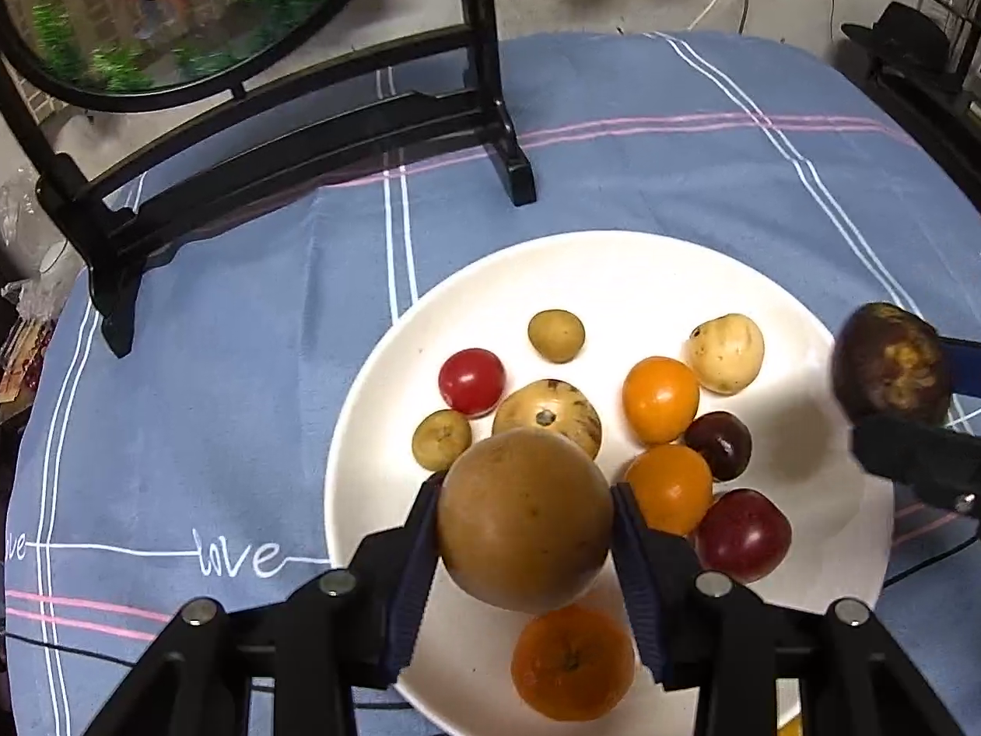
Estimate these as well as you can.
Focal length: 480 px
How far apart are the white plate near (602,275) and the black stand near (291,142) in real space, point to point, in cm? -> Looks like 24.4 cm.
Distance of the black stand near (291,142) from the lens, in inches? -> Maybe 11.4 in.
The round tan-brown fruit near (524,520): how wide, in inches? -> roughly 1.6 in
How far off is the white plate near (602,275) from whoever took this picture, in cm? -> Maybe 24.6 cm.
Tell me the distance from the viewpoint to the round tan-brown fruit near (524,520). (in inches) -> 3.8 in or so.
